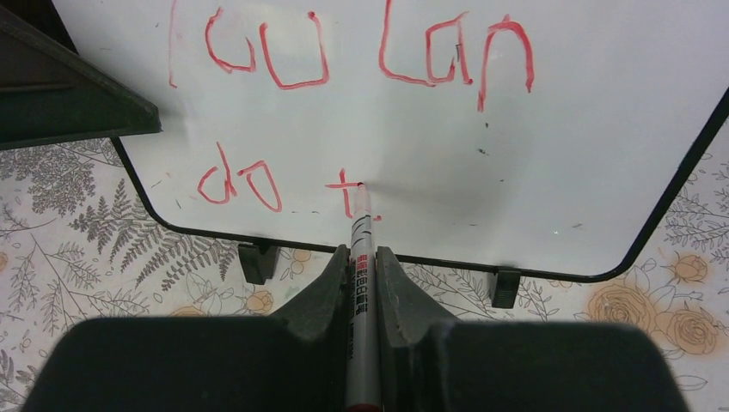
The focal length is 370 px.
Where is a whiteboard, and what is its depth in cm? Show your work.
Position in the image: (515, 150)
Edges: (124, 137), (696, 137)
Apparent span = 696 − 124 = 572 px
Real span ≈ 28.3 cm
Distance from the camera = focal length × real span ÷ apparent span = 370 × 28.3 ÷ 572 = 18.3 cm
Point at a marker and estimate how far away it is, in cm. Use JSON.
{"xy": [360, 378], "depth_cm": 8.3}
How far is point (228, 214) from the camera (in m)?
0.234
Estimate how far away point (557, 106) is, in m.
0.157
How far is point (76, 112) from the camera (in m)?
0.165
